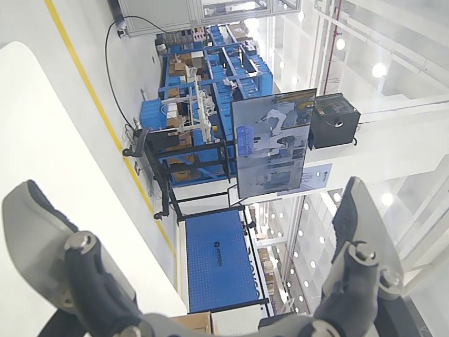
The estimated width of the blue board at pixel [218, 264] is 90.1 centimetres.
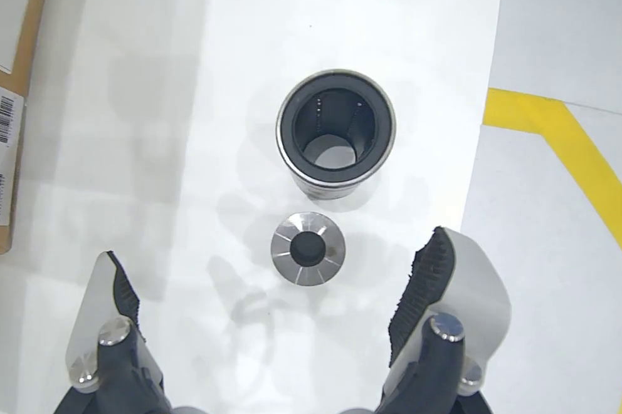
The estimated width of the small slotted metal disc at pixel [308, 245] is 3.7 centimetres.
